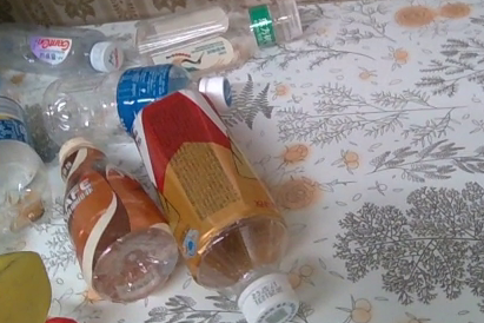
Q: Along the gripper's pointing direction, how far is the fingertip plane from the orange-and-red juice bottle at pixel (x=203, y=190)? Report lengths in inches. Answer in JSON.
A: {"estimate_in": 6.3}
Q: What lateral offset separates the orange-and-red juice bottle at pixel (x=203, y=190) from the gripper's fingertips? Report lengths in inches. Answer in JSON. Count right as positive.
A: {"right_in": -1.6}
